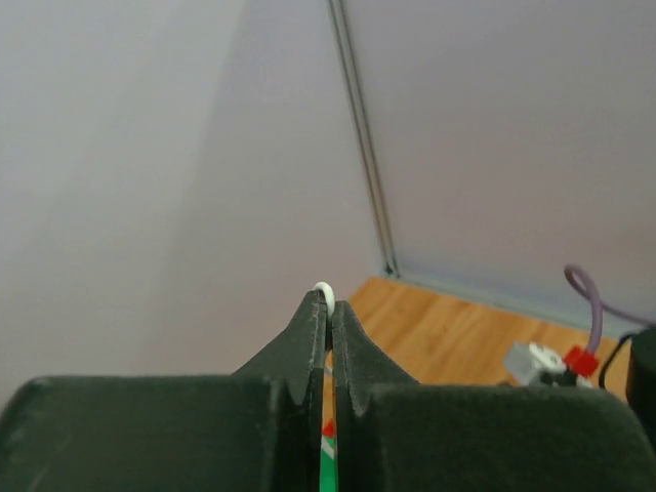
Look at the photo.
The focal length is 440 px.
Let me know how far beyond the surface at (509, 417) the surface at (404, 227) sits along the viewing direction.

Approximately 43.6 inches.

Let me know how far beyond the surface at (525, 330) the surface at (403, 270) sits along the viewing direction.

Approximately 12.6 inches.

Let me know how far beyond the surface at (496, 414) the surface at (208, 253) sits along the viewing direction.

Approximately 30.7 inches.

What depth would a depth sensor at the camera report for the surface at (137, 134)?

Approximately 26.8 inches.

